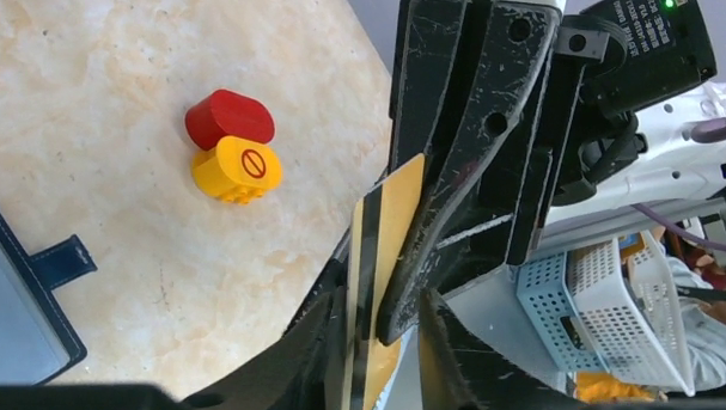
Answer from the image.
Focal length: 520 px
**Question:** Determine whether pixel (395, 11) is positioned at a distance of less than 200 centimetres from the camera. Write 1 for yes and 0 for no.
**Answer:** 1

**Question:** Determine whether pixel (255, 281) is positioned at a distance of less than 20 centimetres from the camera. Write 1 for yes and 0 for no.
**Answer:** 0

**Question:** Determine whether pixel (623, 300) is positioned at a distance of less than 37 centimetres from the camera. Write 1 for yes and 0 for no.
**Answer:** 0

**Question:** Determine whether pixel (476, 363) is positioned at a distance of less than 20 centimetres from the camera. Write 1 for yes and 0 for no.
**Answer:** 1

